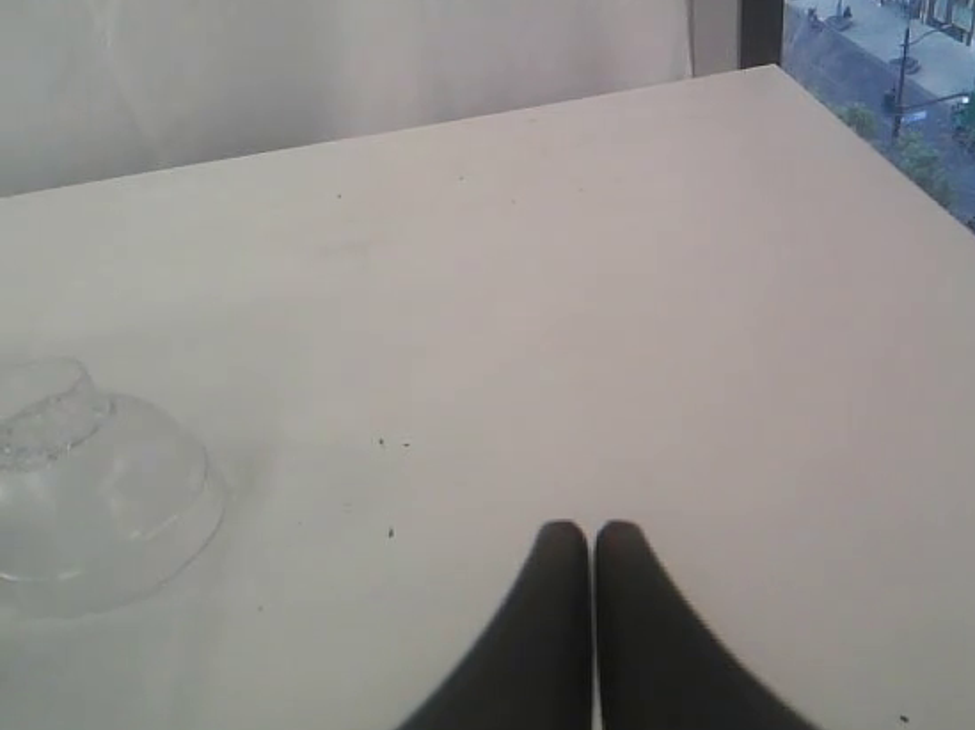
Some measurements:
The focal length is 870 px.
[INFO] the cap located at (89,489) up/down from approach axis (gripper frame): Down 85 millimetres.
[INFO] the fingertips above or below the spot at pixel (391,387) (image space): Below.
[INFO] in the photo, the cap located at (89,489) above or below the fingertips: Above.
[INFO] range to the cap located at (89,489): 339 millimetres.
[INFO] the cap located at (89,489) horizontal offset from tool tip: Left 182 millimetres.
